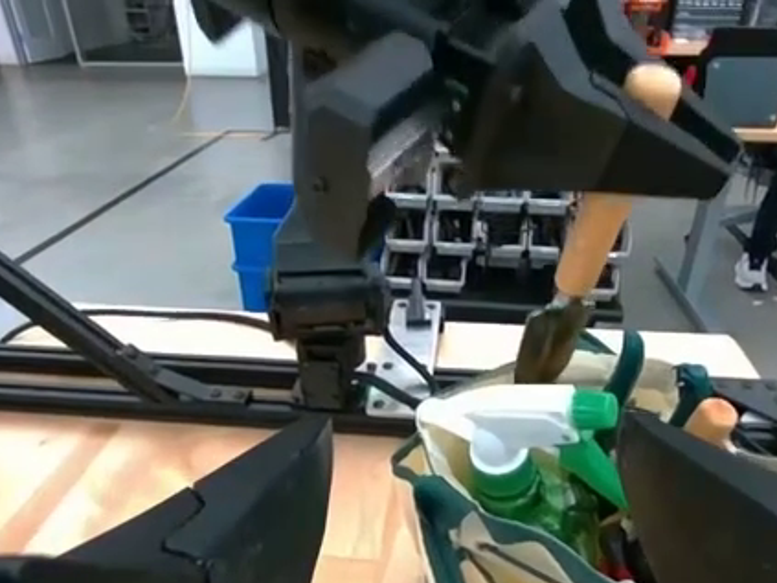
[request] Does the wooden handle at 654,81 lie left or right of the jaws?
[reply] Should be right.
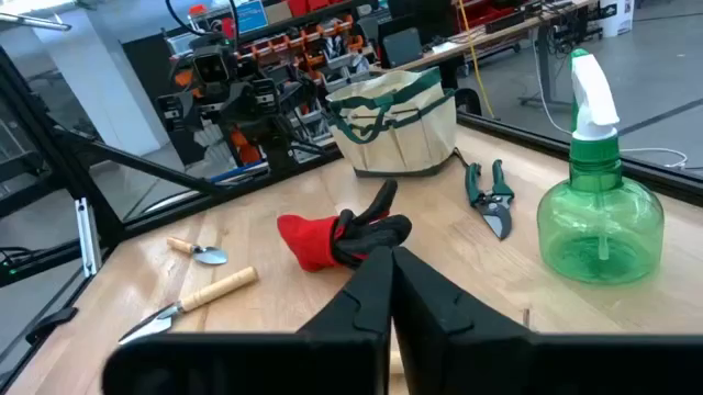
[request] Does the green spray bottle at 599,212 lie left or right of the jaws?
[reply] Should be right.
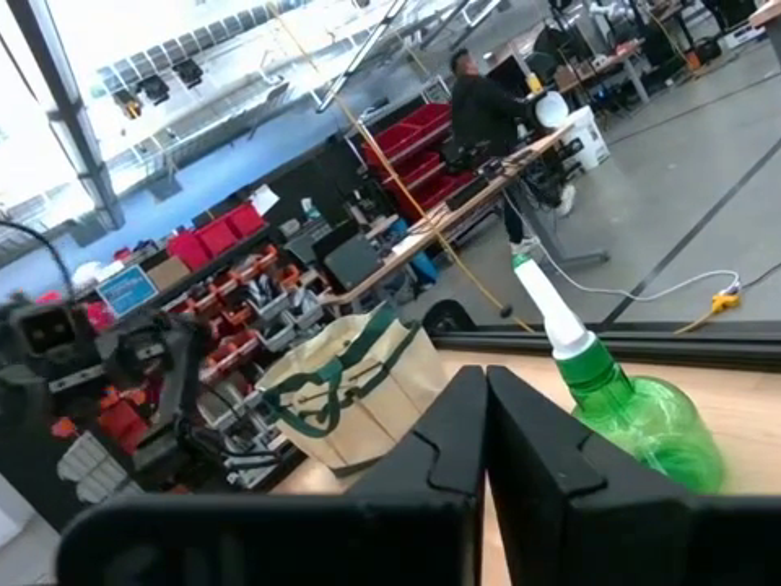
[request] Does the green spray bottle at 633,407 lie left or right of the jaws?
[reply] Should be right.
